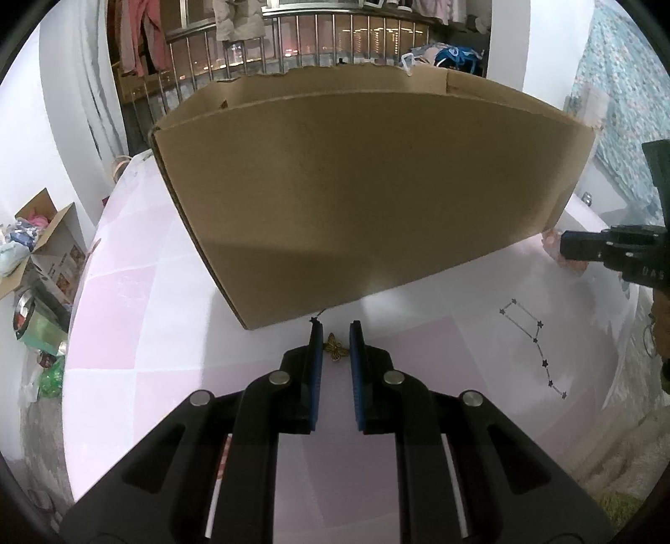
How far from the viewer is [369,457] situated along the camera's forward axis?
9.2 centimetres

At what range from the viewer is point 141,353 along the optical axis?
0.399 feet

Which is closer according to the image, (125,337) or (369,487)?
(369,487)

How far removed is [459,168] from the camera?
0.317 ft

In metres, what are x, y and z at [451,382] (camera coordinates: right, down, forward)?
(0.058, 0.059, 0.113)

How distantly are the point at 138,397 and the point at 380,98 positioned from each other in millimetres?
187

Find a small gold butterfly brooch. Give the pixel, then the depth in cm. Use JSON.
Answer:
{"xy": [336, 350], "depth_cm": 12.7}

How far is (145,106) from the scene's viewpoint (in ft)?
4.567

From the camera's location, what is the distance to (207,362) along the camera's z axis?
122 millimetres

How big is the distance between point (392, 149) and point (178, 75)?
2.379 m

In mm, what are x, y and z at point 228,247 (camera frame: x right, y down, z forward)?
(-41, -7, 91)

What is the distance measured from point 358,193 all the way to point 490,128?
0.066 meters

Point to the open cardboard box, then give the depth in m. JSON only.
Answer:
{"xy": [369, 193], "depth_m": 0.093}

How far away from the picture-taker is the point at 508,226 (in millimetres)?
152

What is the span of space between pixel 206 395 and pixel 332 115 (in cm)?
9.4

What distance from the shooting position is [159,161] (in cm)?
5.9

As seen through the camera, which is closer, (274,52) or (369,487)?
(369,487)

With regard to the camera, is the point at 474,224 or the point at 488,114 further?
the point at 474,224

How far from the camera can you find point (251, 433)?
54 mm
